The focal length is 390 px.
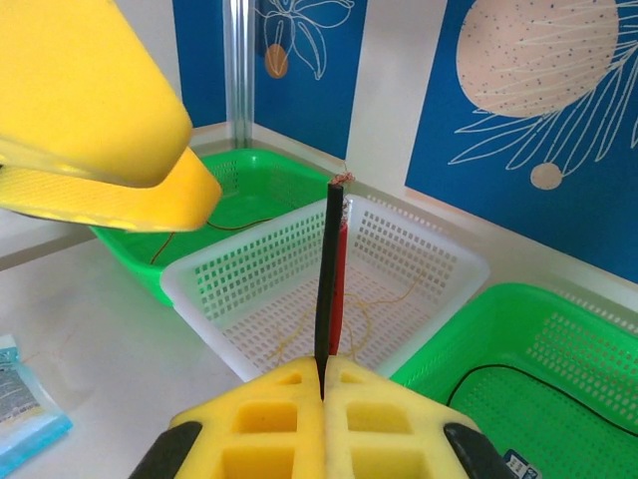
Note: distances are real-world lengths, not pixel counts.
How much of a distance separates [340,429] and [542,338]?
1.701ft

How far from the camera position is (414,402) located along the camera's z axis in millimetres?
71

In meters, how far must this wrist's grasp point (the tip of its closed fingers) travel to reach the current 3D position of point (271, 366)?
0.393

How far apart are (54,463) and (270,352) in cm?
23.4

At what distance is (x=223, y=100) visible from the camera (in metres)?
0.798

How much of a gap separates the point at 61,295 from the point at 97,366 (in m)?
0.149

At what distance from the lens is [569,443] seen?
1.370 ft

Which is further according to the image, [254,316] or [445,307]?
[254,316]

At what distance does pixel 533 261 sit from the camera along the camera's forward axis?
54.1 centimetres

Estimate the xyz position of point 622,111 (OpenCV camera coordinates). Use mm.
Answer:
(329, -138, 418)

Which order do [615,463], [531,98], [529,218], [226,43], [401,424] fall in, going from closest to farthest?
[401,424] → [615,463] → [531,98] → [529,218] → [226,43]

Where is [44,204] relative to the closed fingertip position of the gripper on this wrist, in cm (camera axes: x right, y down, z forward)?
(-7.6, -4.3, 1.2)

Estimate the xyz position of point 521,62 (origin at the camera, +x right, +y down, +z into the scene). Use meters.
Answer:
(0.245, -0.212, 0.464)

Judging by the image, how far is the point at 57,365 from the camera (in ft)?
1.465

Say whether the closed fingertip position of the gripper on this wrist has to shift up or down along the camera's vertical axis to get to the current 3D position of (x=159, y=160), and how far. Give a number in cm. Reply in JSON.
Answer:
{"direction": "up", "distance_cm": 4.7}

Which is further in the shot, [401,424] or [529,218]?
[529,218]

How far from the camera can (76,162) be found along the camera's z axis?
0.184 ft

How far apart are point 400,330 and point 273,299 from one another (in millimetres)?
181

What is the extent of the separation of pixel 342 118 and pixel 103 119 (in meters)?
0.649

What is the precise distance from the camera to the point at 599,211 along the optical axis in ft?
1.527

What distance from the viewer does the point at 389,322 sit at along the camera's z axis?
0.543m

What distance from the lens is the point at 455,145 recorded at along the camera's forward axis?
557mm

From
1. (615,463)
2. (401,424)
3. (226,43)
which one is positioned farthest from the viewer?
(226,43)

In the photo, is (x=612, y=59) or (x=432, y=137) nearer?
(x=612, y=59)

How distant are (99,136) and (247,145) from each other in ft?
2.734

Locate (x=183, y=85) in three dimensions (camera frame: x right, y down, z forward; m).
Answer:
(-0.245, -0.284, 0.718)

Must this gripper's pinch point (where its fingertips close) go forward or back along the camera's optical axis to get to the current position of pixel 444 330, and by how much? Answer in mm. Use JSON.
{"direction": "forward", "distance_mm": 321}
